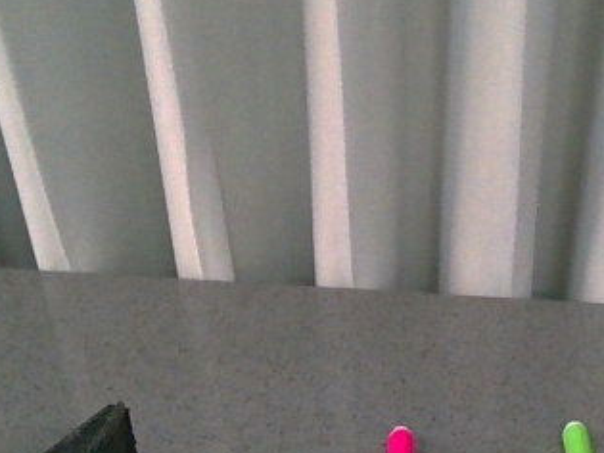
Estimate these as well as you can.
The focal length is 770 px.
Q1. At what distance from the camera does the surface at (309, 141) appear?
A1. 60.5 centimeters

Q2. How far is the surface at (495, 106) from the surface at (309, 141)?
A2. 14.6 centimeters

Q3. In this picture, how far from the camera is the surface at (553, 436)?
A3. 47.2 centimeters

